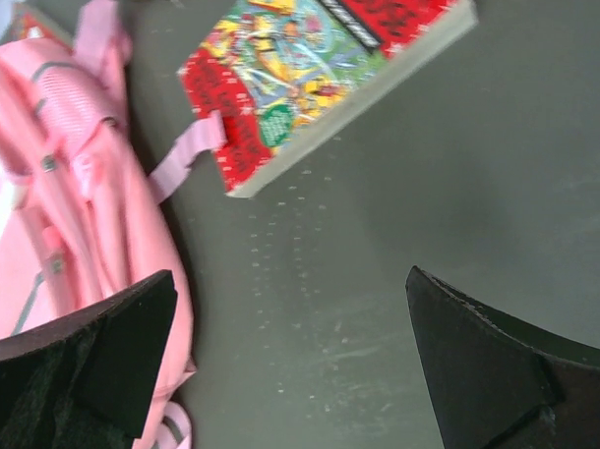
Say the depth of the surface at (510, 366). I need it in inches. 3.1 in
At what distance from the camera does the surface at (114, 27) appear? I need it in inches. 14.6 in
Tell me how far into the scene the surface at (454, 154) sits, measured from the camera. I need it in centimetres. 23.2 cm
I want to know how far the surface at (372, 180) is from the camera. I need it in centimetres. 26.1 cm
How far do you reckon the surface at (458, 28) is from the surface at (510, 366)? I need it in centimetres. 21.0 cm
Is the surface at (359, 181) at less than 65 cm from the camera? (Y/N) Y
